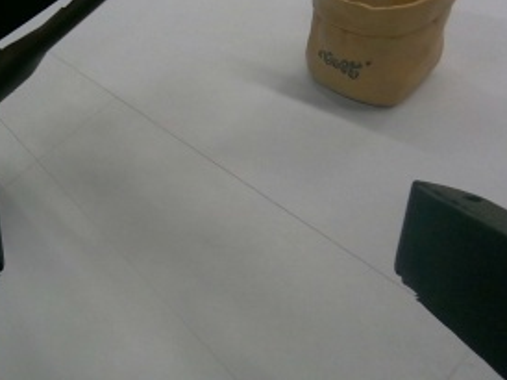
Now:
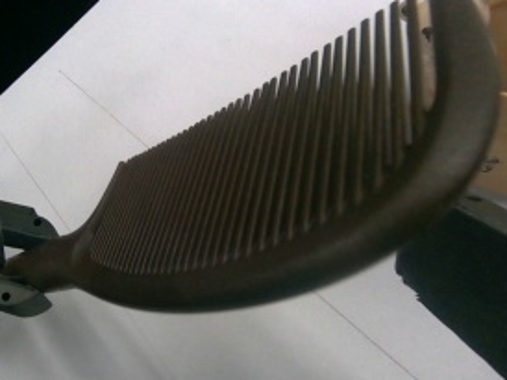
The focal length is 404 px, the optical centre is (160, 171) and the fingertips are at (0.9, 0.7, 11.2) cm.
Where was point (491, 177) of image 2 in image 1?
[356, 83]
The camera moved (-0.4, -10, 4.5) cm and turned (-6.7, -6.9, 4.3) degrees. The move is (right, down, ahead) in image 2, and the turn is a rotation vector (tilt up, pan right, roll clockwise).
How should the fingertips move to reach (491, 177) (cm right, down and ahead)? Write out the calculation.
Match in image 1: (356, 83)
Lens distortion: small
Without the rotation = (356, 83) rotated by (6.7, 6.9, -4.3) degrees = (419, 5)
Disparity in y = 5 − 177 = -172 px
Pixels from centre = 5 − 171 = -166 px
Depth = (focal length × move down − pixels from centre × move ahead) / disparity = (404 × (-10) − (-166) × 4.5) / (-172) = (-4040 − (-747)) / (-172) = -3293 / (-172) = 19.1 cm
Right of the camera ≈ 15.8 cm
Down from the camera ≈ 0.2 cm
From the fingertips = (right, down, depth) − fingertips = (15.8, 0.2, 19.1) − (0.9, 0.7, 11.2) = (14.9, -0.5, 7.9) cm
If I closed now, would that point be between the fingertips? no
